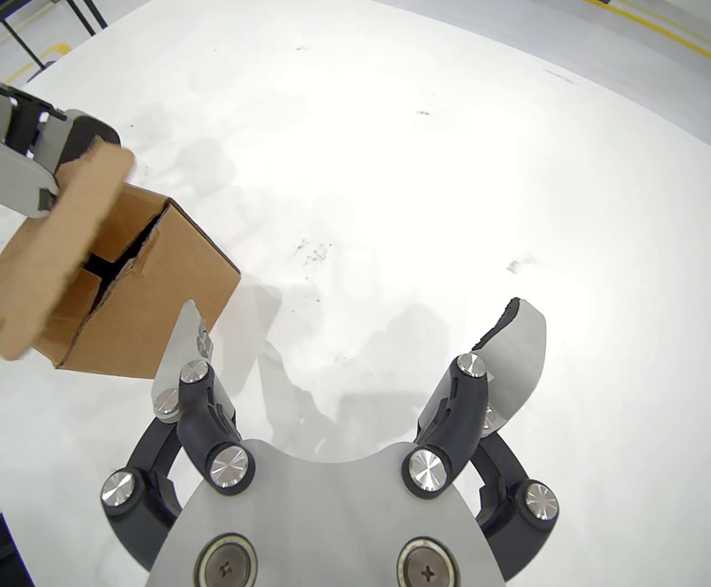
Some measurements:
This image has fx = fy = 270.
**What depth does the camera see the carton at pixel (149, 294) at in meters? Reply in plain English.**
It's 0.130 m away.

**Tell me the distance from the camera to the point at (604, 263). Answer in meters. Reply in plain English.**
Somewhere near 0.166 m.

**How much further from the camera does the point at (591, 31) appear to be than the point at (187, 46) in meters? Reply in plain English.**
The gap is 0.895 m.

